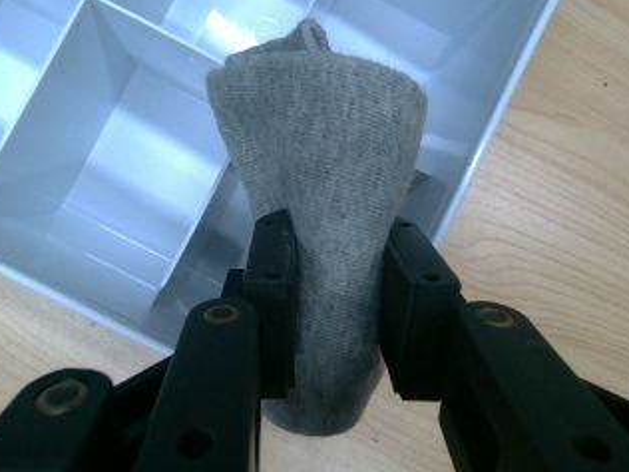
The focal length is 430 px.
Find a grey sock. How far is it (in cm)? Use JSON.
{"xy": [321, 112], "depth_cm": 8.0}
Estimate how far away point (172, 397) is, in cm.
5.3
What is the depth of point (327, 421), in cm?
9.3
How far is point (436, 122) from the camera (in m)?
0.162
